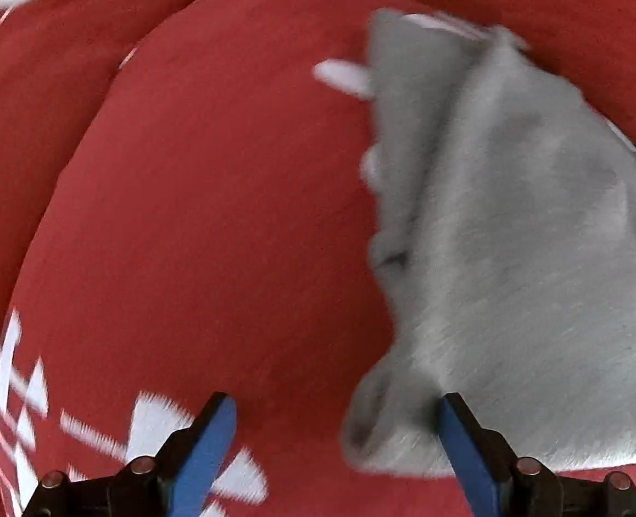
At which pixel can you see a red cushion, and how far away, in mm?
[201, 241], 133 mm

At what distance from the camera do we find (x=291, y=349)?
12.4 centimetres

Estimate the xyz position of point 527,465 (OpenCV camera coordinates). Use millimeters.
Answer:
(54, 51, 61)

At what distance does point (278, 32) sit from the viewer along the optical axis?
178mm

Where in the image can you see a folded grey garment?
[542,274]

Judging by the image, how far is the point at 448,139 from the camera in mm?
139

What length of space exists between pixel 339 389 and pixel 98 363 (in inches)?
4.02

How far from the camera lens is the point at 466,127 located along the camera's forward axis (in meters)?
0.140

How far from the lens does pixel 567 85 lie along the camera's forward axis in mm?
197

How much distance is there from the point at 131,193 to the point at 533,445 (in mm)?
210

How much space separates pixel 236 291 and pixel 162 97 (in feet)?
0.395

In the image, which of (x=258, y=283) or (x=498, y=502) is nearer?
(x=498, y=502)

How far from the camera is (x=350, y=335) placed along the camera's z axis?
128mm

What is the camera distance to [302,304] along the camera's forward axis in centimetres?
12.9

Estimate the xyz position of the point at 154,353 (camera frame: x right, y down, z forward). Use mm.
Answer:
(-65, 35, 117)

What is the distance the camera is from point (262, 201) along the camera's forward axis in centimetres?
14.1

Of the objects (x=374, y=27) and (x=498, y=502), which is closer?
(x=498, y=502)

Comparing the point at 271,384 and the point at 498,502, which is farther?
the point at 271,384

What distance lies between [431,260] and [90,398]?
0.152 metres
